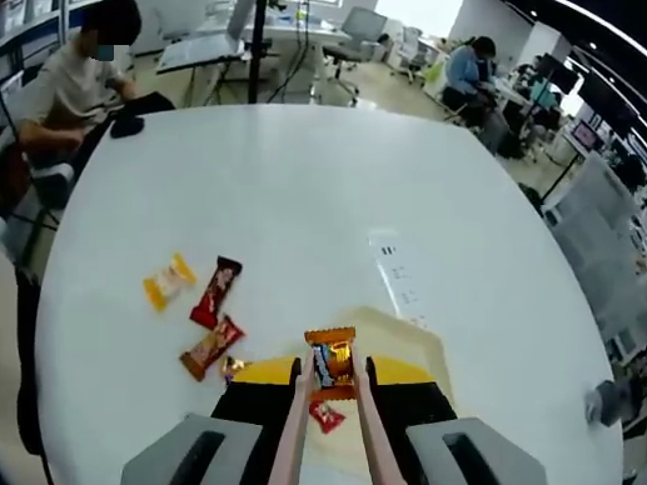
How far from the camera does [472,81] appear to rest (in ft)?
5.255

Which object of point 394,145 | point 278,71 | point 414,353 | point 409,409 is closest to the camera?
point 409,409

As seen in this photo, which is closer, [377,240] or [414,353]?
[414,353]

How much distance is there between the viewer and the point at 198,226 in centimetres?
37.0

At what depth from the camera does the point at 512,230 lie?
1.734 feet

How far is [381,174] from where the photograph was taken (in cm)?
53.1

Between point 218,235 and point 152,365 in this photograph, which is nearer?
point 152,365

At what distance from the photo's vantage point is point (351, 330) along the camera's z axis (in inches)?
5.38

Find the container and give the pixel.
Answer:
[416,355]

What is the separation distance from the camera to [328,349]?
5.02 inches

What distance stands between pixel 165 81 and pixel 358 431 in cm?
333.4

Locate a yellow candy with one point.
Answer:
[168, 283]

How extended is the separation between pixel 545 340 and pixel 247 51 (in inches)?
42.71

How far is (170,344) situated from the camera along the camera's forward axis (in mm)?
266

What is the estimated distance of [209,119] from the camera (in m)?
0.546

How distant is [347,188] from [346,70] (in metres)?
3.465

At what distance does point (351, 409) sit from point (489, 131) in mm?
2280

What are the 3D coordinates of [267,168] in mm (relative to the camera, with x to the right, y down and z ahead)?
(-106, -138, 475)

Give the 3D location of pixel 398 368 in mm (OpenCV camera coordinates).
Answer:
(28, 49, 91)

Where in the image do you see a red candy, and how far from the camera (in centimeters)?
(328, 416), 24.8 centimeters

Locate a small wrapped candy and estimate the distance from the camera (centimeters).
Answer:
(329,355), 12.5 centimeters
